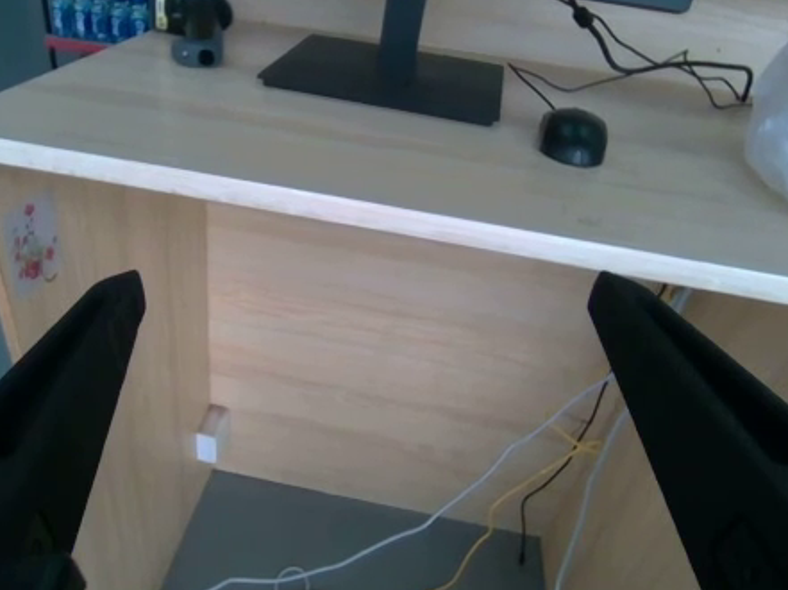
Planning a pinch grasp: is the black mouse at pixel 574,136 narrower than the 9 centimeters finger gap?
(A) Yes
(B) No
(A)
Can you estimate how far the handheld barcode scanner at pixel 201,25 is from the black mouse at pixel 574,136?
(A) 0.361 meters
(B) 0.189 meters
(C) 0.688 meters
(A)
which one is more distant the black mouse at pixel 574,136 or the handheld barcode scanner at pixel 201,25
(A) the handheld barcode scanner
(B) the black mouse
(A)
